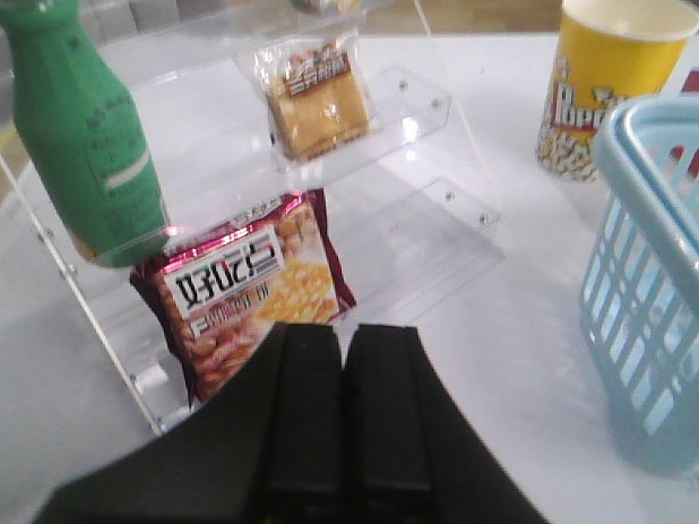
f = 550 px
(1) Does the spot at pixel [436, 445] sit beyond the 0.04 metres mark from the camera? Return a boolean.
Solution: True
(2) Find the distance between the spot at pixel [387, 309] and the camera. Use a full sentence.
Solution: In camera coordinates, the spot at pixel [387, 309] has a depth of 48.5 centimetres.
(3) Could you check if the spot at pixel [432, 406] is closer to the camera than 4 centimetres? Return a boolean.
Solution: False
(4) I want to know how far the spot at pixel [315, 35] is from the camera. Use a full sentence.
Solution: The distance from the camera to the spot at pixel [315, 35] is 42.7 centimetres.
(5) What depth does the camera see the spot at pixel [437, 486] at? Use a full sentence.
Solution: Along the camera's viewing axis, the spot at pixel [437, 486] is 7.3 centimetres out.
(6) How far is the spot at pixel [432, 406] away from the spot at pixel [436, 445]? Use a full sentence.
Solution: The distance separating the spot at pixel [432, 406] and the spot at pixel [436, 445] is roughly 1.0 centimetres.
